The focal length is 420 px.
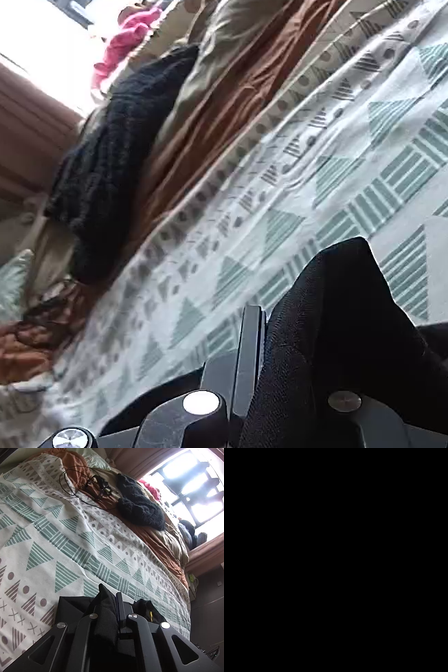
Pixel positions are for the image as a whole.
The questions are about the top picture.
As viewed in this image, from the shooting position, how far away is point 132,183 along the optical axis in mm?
821

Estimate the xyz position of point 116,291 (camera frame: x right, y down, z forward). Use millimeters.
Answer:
(-187, 118, 716)

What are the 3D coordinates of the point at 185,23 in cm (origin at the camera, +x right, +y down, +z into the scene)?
(-14.4, -68.1, 132.8)

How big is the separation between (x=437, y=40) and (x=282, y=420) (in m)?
0.40

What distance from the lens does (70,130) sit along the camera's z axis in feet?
4.82

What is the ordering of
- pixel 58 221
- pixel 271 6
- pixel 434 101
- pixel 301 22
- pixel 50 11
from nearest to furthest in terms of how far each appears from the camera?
pixel 434 101
pixel 301 22
pixel 271 6
pixel 58 221
pixel 50 11

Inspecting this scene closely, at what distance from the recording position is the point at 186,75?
3.000 ft

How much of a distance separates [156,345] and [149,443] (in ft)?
1.58

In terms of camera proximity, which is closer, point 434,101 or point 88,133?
point 434,101

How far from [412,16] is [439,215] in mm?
273

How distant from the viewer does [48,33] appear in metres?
2.02

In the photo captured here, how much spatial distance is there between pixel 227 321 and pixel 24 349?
778mm

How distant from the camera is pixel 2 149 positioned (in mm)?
1522

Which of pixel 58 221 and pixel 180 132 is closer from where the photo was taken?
pixel 180 132

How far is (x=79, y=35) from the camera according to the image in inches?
84.50

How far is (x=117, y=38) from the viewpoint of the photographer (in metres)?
1.51

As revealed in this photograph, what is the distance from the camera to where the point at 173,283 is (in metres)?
0.58
